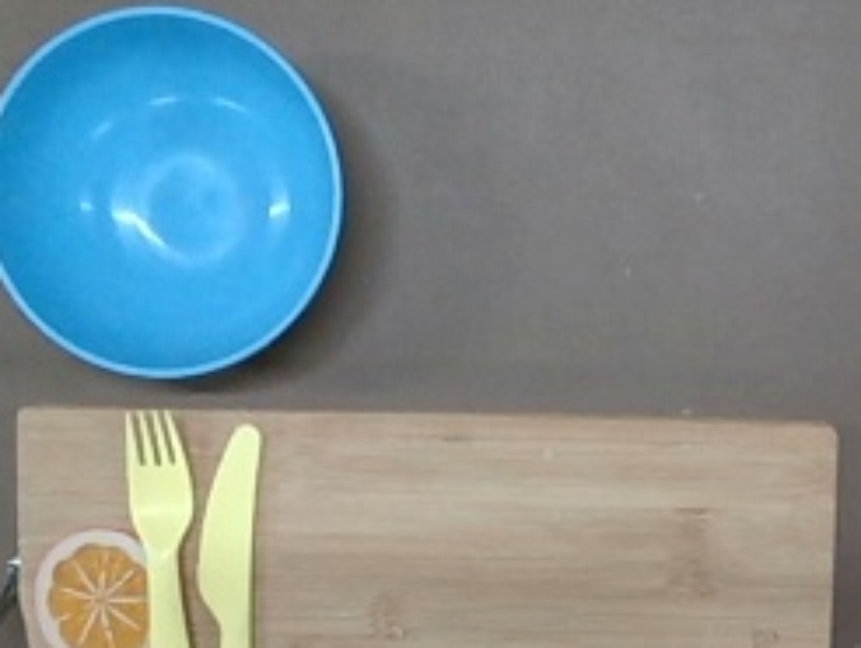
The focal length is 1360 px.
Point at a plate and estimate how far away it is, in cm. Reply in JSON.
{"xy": [159, 173], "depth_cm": 54.2}
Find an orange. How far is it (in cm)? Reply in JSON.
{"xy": [89, 593], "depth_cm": 54.9}
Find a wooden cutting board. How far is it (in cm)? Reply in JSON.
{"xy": [547, 632], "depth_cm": 55.1}
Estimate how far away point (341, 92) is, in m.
0.549
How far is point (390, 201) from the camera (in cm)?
55.2
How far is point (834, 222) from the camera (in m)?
0.550
